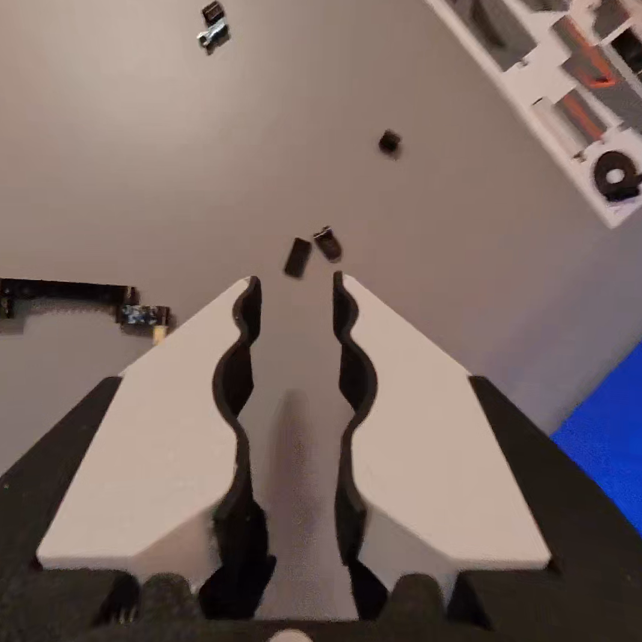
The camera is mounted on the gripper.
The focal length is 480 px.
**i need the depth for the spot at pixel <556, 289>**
23.0 centimetres

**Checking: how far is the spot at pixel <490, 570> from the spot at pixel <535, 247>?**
19.6 centimetres

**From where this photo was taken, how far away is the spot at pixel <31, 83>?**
20.6 centimetres

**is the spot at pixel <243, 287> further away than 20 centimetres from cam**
no

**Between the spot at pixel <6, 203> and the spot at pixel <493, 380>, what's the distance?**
22.9 centimetres

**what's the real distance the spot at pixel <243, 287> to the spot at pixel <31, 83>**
16.6 centimetres

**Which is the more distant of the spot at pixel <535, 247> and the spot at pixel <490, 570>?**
the spot at pixel <535, 247>

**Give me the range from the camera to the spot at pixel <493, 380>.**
22.5 centimetres

